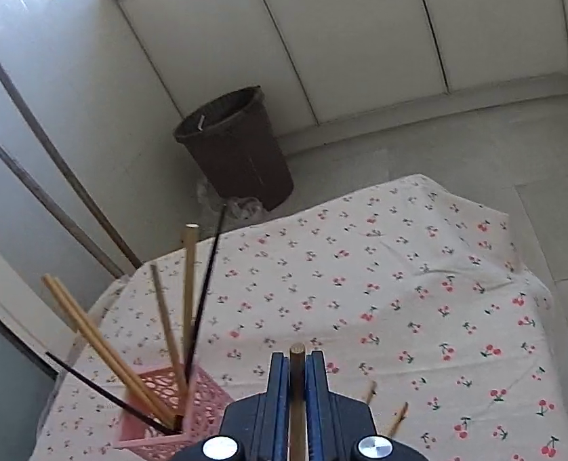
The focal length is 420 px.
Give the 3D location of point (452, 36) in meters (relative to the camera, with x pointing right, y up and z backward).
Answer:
(0.451, 0.540, -0.990)

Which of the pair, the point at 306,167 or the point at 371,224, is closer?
the point at 371,224

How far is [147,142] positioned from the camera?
3.630 feet

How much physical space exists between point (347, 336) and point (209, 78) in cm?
101.5

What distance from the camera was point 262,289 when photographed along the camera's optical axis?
49.7 cm

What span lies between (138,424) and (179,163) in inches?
39.44

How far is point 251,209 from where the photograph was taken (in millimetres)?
1059

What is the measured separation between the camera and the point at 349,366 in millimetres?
375

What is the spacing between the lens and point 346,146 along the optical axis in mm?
1265

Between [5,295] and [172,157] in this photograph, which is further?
[172,157]

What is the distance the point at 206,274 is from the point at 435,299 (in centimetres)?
27.1

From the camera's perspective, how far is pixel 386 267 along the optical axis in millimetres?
444

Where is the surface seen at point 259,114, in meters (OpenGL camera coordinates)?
(-0.063, 0.293, -1.034)

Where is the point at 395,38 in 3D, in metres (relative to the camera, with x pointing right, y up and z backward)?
(0.297, 0.527, -1.028)

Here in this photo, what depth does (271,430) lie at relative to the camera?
0.084 meters

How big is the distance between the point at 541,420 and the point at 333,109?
3.545ft

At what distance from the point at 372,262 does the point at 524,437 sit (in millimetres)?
255

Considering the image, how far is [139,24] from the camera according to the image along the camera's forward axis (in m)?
1.093

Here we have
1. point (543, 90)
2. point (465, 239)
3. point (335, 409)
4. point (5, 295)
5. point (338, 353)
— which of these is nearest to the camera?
point (335, 409)

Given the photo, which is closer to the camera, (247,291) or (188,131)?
(247,291)

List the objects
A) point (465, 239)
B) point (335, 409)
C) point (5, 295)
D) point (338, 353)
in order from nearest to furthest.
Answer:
1. point (335, 409)
2. point (338, 353)
3. point (465, 239)
4. point (5, 295)

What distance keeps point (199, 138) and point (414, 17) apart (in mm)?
649

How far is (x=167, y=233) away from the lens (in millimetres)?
1110
